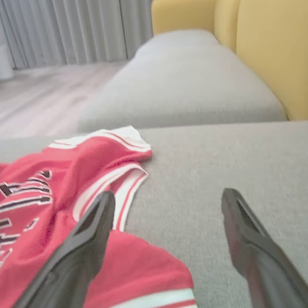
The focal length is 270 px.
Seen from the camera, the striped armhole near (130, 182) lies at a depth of 312 mm.
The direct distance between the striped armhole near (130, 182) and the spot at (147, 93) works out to 493 mm.
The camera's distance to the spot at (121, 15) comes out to 3656 mm.
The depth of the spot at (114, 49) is 3848 mm.
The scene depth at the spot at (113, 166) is 326 mm.
